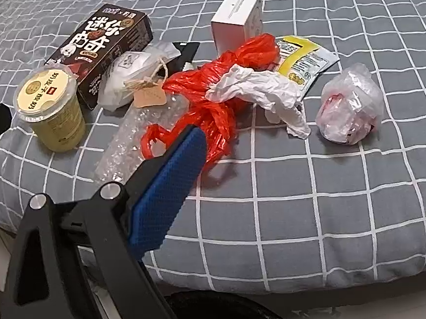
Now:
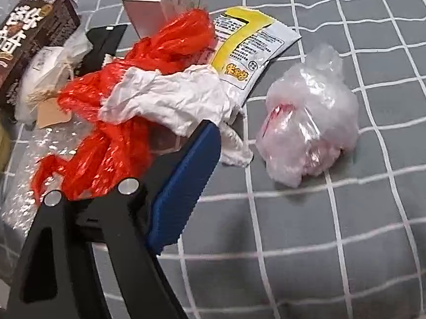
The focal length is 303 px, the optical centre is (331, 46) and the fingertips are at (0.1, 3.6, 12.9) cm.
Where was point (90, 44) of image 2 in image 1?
[178, 52]
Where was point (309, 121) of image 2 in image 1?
[354, 100]
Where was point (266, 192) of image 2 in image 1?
[318, 155]
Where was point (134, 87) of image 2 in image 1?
[236, 77]
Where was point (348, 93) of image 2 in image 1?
[377, 88]
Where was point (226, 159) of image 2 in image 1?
[292, 132]
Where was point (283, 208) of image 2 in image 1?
[330, 165]
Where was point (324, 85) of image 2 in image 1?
[363, 81]
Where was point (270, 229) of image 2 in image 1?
[322, 177]
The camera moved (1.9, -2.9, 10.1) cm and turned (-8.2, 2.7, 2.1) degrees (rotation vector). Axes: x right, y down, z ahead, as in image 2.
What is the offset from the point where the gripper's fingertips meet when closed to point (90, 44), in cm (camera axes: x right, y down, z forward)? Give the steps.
Same point in image 1: (178, 52)
Lens distortion: too large to triangulate
Estimated depth ≈ 19.7 cm
Right of the camera ≈ -20.4 cm
Down from the camera ≈ -0.1 cm
Offset = (right, down, depth) - fingertips = (-20.4, -0.1, 19.7) - (0.1, 3.6, 12.9) = (-20.5, -3.7, 6.8) cm
Between the fingers? no
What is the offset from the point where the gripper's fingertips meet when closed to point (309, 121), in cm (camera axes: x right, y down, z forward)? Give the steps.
Same point in image 1: (354, 100)
Lens distortion: small
Corrected for the turn = (354, 100) rotated by (8.2, -2.7, -2.1) degrees = (341, 55)
Parallax in y = 55 - 121 = -66 px
Pixels from centre = 55 - 46 = 9 px
Depth = (focal length · move down - pixels from centre · move ahead) / parallax = (303 · (-2.9) - 9 · 10.1) / (-66) = (-878.7 - 90.9) / (-66) = -969.6 / (-66) = 14.7 cm
Right of the camera ≈ -1.1 cm
Down from the camera ≈ 3.8 cm
Offset = (right, down, depth) - fingertips = (-1.1, 3.8, 14.7) - (0.1, 3.6, 12.9) = (-1.2, 0.2, 1.8) cm
Between the fingers? no
